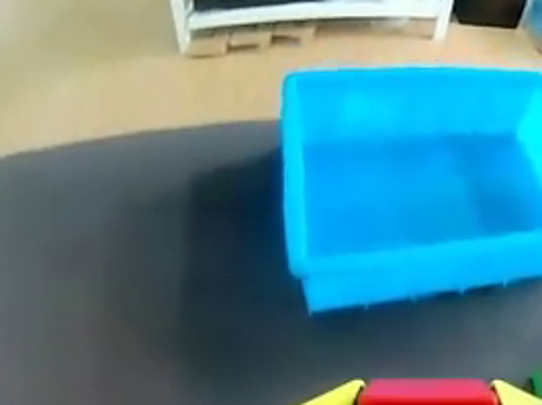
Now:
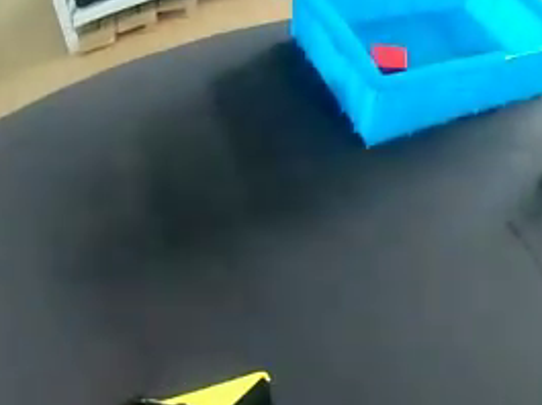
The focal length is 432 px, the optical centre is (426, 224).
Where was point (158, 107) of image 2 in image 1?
[145, 198]
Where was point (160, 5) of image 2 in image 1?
[276, 28]
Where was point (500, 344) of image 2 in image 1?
out of view
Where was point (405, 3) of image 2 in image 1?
[437, 125]
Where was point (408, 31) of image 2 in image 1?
[429, 162]
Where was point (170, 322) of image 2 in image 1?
out of view
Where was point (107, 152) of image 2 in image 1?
[90, 232]
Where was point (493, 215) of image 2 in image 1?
out of view
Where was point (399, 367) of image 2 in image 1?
out of view
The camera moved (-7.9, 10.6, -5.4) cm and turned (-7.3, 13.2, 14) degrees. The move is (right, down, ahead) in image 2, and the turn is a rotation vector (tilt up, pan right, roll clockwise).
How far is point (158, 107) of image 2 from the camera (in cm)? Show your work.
Match in image 1: (145, 198)
Lens distortion: too large to triangulate
Depth by eye ≈ 29.5 cm
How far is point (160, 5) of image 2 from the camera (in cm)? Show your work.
Match in image 1: (276, 28)
Lens distortion: too large to triangulate
Depth by eye ≈ 130.7 cm
